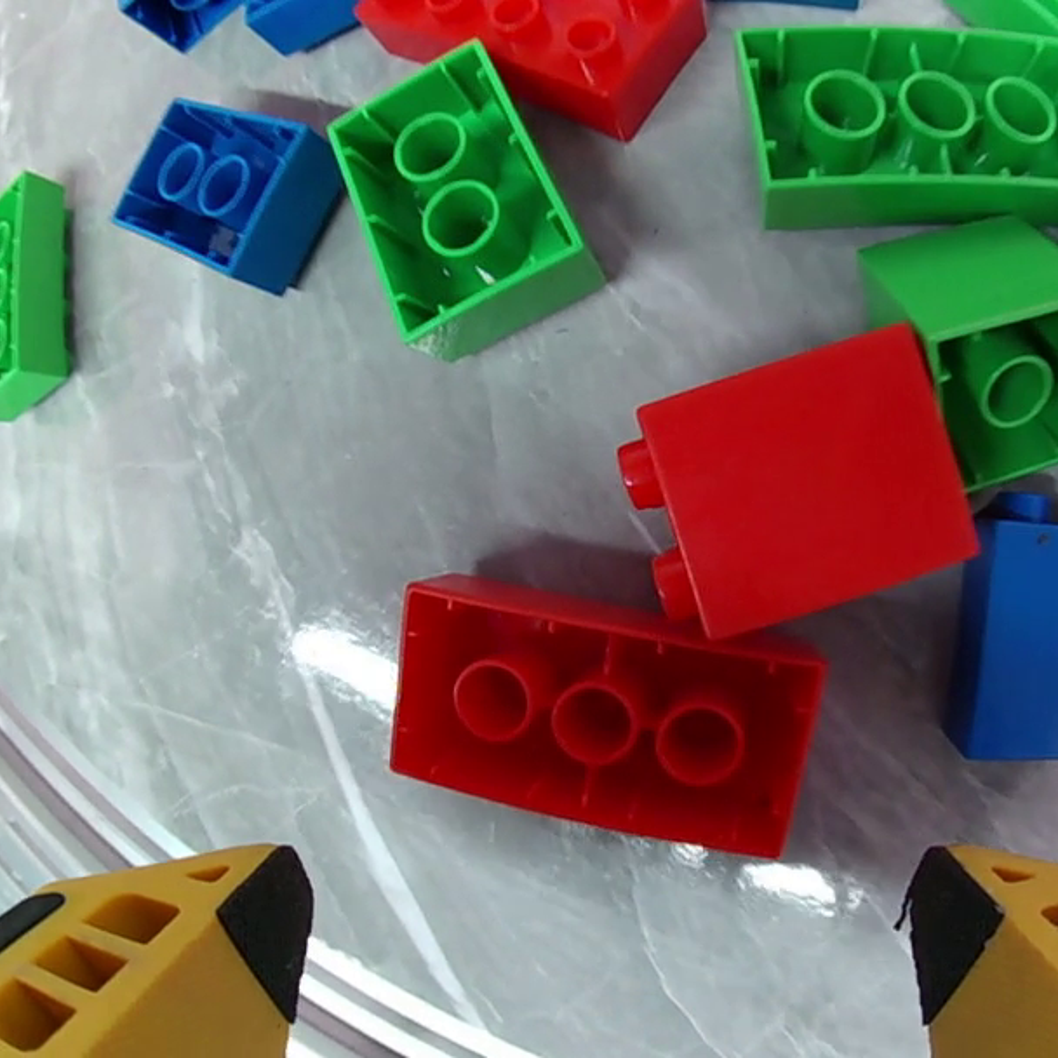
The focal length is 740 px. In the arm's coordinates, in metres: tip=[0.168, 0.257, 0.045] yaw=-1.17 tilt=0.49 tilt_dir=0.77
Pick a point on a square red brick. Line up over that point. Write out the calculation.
Square red brick: at (811, 479)
Spot straight below the gripper: (635, 856)
Gap right in the picture ≈ 0.024 m
Gap up in the picture ≈ 0.056 m
Picture right, in the arm's axes = (cos(yaw), sin(yaw)) = (cos(-1.17), sin(-1.17)) = (0.390, -0.921)
Picture up, in the arm's axes = (-sin(yaw), cos(yaw)) = (0.921, 0.390)
Move = gap right * picture right + gap up * picture up = 0.024 * (0.390, -0.921) + 0.056 * (0.921, 0.390) = (0.061, 0.000) m
Target = tip + move = (0.168, 0.257) + (0.061, 0.000) = (0.229, 0.257) m
Length of the move = sqrt(0.061^2 + 0.000^2) = 0.061 m
Lined up already (within 0.02 m)? 0.061 >= 0.02, so no
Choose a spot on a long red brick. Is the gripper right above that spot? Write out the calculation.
Long red brick: at (604, 714)
Spot straight below the gripper: (635, 856)
Gap right in the picture ≈ -0.005 m
Gap up in the picture ≈ 0.021 m
Picture right, in the arm's axes = (cos(yaw), sin(yaw)) = (cos(-1.17), sin(-1.17)) = (0.390, -0.921)
Picture up, in the arm's axes = (-sin(yaw), cos(yaw)) = (0.921, 0.390)
Move = gap right * picture right + gap up * picture up = -0.005 * (0.390, -0.921) + 0.021 * (0.921, 0.390) = (0.017, 0.013) m
Target = tip + move = (0.168, 0.257) + (0.017, 0.013) = (0.185, 0.270) m
Length of the move = sqrt(0.017^2 + 0.013^2) = 0.021 m
Lined up (within 0.02 m)? 0.021 >= 0.02, so no
